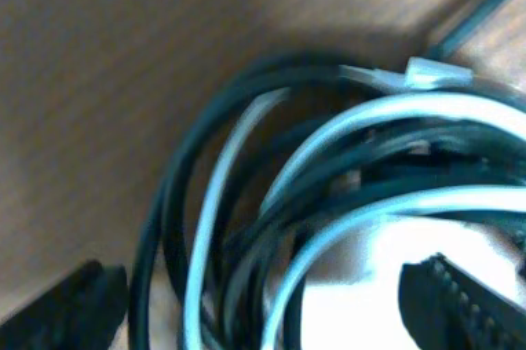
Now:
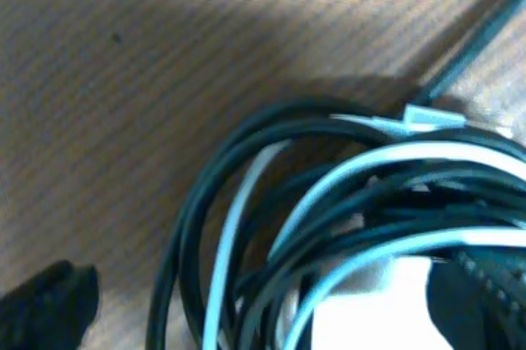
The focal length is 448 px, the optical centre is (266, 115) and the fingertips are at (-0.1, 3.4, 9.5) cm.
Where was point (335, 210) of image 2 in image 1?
[331, 164]
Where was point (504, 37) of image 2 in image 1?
out of view
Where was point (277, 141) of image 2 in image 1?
[274, 89]
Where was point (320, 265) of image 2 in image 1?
[311, 223]
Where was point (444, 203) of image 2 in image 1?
[446, 160]
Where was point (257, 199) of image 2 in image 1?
[251, 149]
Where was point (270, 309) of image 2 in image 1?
[258, 271]
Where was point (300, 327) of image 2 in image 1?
[288, 293]
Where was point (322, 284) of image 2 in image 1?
[314, 245]
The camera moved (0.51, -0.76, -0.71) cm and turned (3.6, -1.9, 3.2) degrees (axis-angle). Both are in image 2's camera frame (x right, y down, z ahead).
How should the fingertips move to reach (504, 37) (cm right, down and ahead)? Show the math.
In image 1: out of view, so can't triangulate
Estimated depth ~ 12.2 cm
Right of the camera = (x - centre x) * depth / focal length = (504 - 266) * 12.2 / 448 = 6.5 cm
Down from the camera = (y - centre y) * depth / focal length = (37 - 115) * 12.2 / 448 = -2.1 cm
Offset = (right, down, depth) - fingertips = (6.5, -2.1, 12.2) - (-0.1, 3.4, 9.5) = (6.6, -5.5, 2.7) cm
If I closed now, would that point be between the fingertips? no
